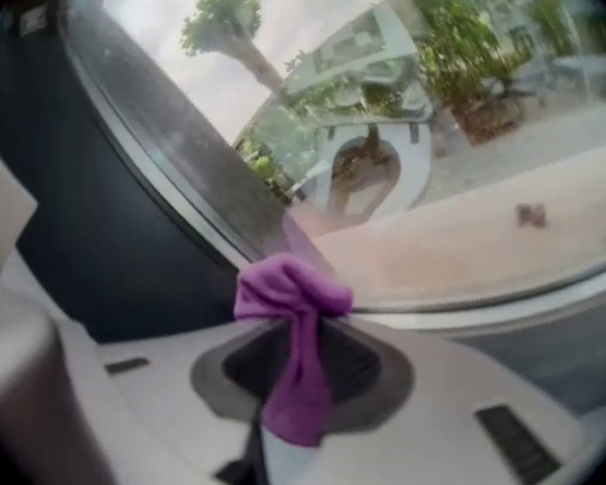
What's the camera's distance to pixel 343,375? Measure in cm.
7.8 cm
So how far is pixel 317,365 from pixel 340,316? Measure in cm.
4.2 cm
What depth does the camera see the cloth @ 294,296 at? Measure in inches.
4.0 in
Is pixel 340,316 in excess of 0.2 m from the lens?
nope
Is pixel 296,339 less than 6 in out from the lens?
yep
